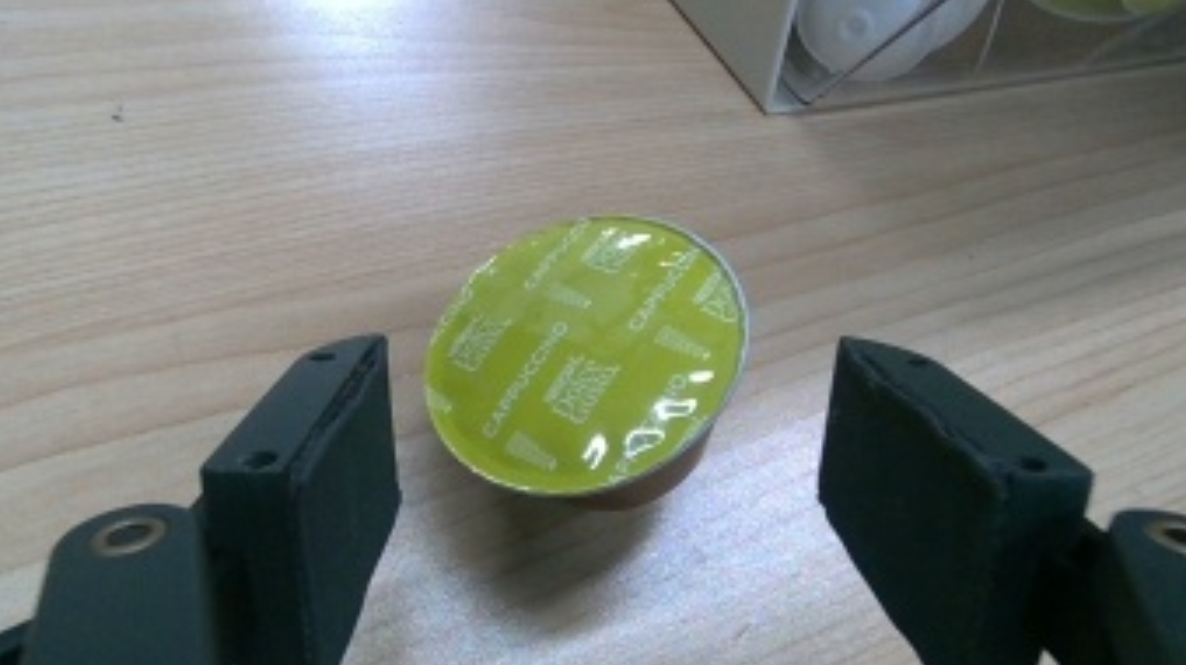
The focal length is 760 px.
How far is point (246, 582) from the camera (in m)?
0.075
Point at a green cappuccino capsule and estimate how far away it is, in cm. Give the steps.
Position in the image: (586, 355)
Edge pixels: (425, 357), (743, 357)
Span in pixels = 743 − 425 = 318 px
Real span ≈ 5.3 cm
Distance from the camera = focal length × real span / span in pixels = 760 × 5.3 / 318 = 12.7 cm
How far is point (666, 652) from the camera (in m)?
0.132
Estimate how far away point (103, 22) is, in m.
0.203
